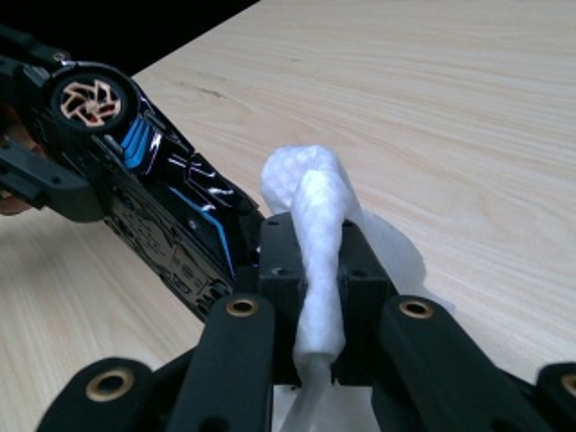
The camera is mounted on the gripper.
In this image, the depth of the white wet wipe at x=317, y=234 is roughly 0.09 metres.
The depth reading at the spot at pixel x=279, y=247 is 0.09 metres.
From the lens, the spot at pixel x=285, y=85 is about 0.37 metres away.
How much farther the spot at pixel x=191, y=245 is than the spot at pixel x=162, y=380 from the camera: 0.05 metres.
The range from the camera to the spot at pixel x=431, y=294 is 0.18 metres.
